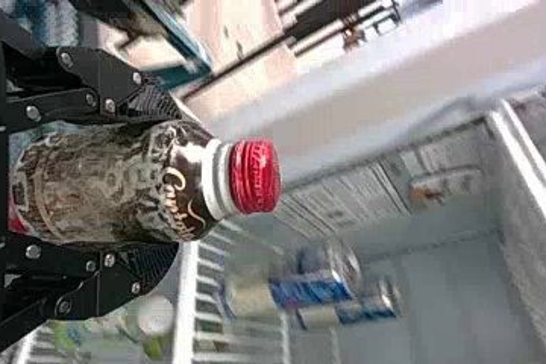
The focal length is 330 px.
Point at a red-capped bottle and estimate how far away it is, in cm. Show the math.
Position in the image: (131, 182)
Edges: (143, 127), (145, 240)
Size in the image = sqrt((145 - 143)**2 + (240 - 127)**2) = 113 px
Physical size ~ 4.9 cm
Depth = focal length * physical size / size in the image = 330 * 4.9 / 113 = 14.3 cm
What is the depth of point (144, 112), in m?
0.145
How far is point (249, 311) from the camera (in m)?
0.307
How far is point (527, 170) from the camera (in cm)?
19.9
